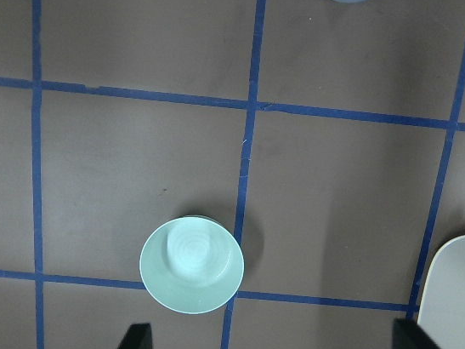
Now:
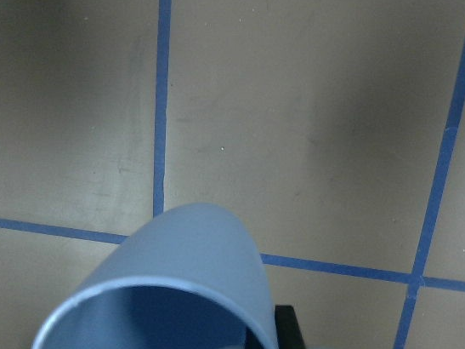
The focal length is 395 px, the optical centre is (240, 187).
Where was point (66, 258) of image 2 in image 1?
[170, 122]
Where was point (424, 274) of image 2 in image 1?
[459, 120]
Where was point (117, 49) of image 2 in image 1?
out of view
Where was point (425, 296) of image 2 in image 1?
[460, 139]
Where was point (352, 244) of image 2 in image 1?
[406, 97]
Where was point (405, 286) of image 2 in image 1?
[445, 131]
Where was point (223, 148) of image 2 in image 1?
[310, 19]
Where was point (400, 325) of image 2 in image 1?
[441, 165]
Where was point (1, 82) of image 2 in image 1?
out of view
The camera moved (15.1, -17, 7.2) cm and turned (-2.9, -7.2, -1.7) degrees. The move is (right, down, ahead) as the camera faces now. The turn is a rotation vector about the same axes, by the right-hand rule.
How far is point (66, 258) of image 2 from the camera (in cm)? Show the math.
Same point in image 1: (170, 122)
Lens distortion: small
With the camera's turn undone = (170, 122) rotated by (2.9, 7.2, 1.7) degrees = (222, 101)
Shift in y = 101 - 258 = -157 px
Pixels from centre = 101 - 187 = -86 px
Depth = (focal length · move down - pixels from centre · move ahead) / shift = (395 · (-17) - (-86) · 7.2) / (-157) = (-6715 - (-619.2)) / (-157) = -6095.8 / (-157) = 38.8 cm
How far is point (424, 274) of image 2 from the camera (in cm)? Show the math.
Same point in image 1: (459, 120)
Lens distortion: small
With the camera's turn undone = (459, 120) rotated by (2.9, 7.2, 1.7) degrees = (534, 101)
Shift in y = 101 - 274 = -173 px
Pixels from centre = 101 - 187 = -86 px
Depth = (focal length · move down - pixels from centre · move ahead) / shift = (395 · (-17) - (-86) · 7.2) / (-173) = (-6715 - (-619.2)) / (-173) = -6095.8 / (-173) = 35.2 cm
